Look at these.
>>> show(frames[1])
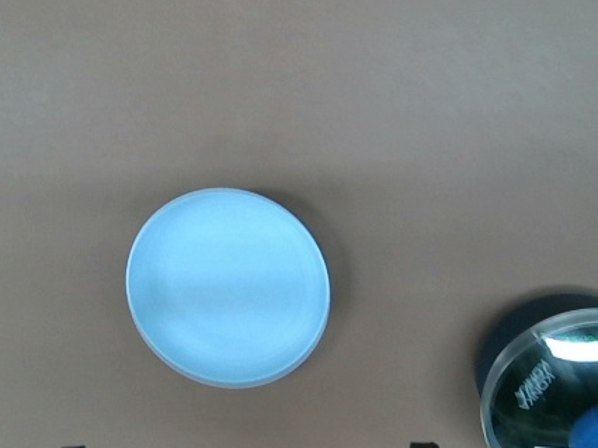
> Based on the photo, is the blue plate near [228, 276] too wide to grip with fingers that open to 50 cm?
Nope.
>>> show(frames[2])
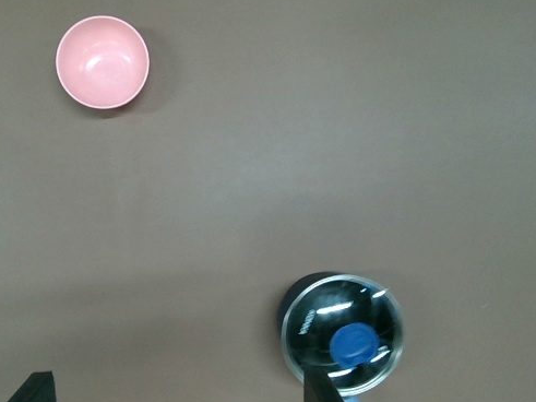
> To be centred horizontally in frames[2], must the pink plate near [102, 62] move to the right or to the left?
Right.
